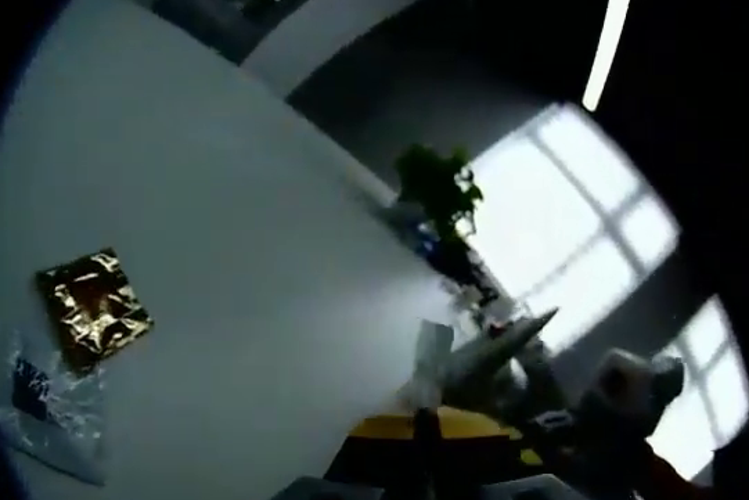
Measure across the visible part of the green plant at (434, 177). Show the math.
True span ~ 37.2 cm
Endpoints: (423, 145), (456, 238)
Span in the image = sqrt((456 - 423)**2 + (238 - 145)**2) = 99 px
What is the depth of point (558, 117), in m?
2.120
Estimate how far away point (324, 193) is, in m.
0.566
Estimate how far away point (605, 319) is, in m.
2.042
